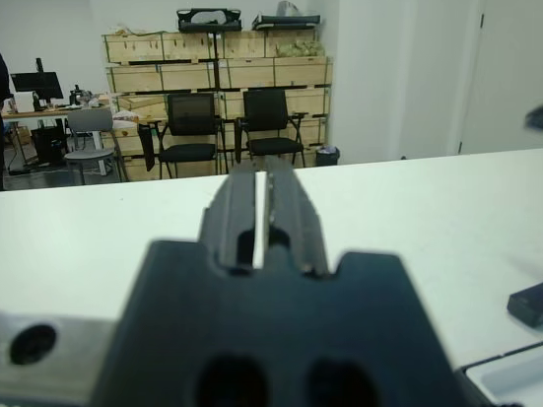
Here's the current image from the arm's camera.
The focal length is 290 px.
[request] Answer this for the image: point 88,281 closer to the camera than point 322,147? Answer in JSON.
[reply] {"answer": true}
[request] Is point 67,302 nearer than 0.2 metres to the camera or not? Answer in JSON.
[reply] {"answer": false}
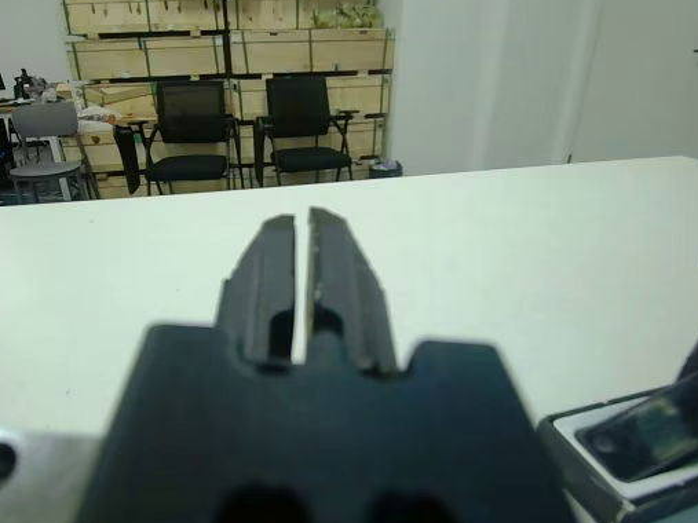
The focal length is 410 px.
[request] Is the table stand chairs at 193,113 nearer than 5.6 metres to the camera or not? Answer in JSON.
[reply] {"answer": true}
